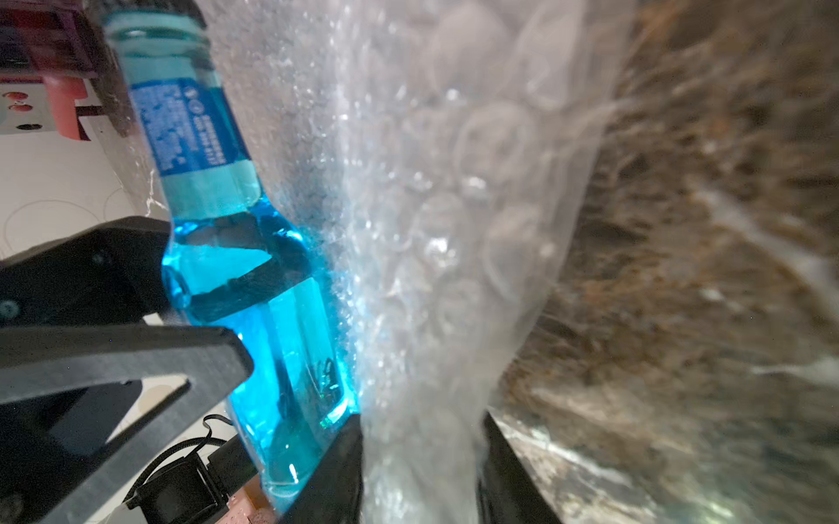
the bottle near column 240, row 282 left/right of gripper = left
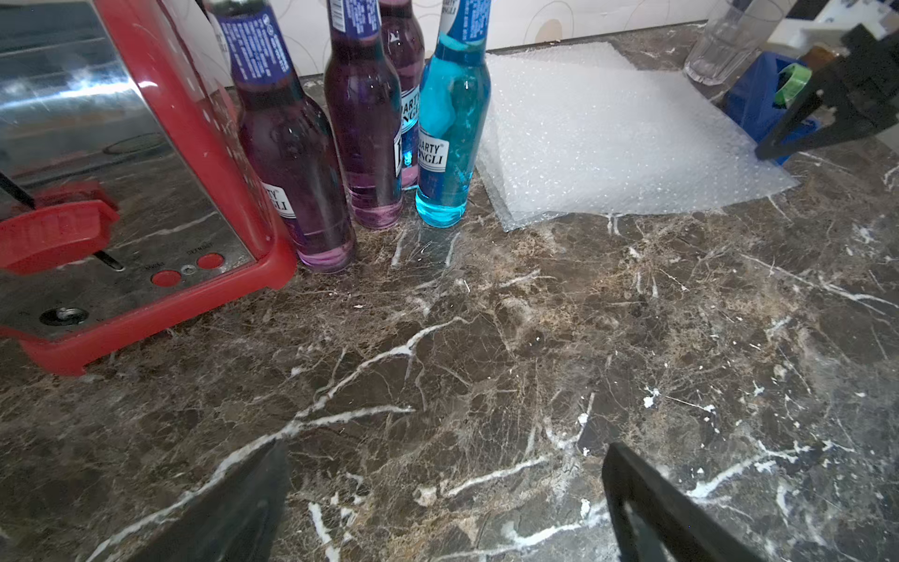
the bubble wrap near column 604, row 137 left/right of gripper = right
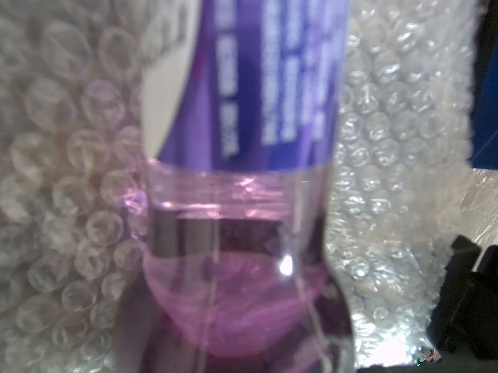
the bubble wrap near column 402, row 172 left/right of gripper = right
